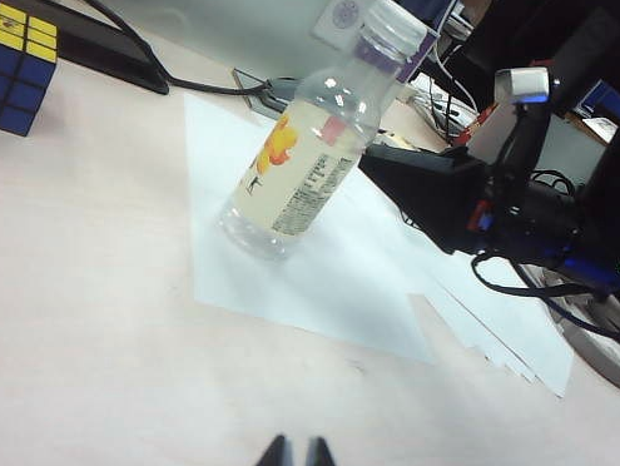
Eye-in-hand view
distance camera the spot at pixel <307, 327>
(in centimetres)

40.3

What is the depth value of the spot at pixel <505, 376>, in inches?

20.1

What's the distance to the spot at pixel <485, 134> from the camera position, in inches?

39.2

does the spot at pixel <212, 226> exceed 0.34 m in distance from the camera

Yes

